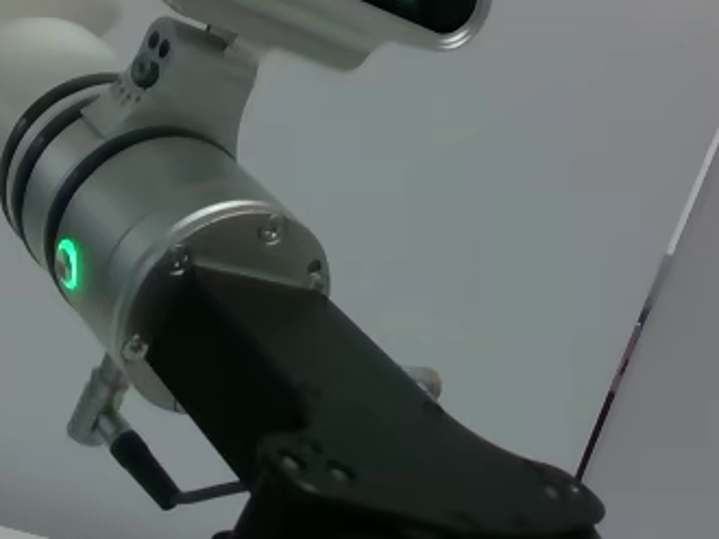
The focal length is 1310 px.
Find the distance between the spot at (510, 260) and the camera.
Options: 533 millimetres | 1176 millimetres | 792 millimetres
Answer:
792 millimetres
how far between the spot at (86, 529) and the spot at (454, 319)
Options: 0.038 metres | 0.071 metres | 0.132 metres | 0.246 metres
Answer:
0.246 metres
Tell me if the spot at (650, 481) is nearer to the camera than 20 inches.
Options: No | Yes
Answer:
No
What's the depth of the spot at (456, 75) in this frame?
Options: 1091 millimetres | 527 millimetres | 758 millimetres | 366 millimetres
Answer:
758 millimetres
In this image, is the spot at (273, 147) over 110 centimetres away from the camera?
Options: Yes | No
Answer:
No
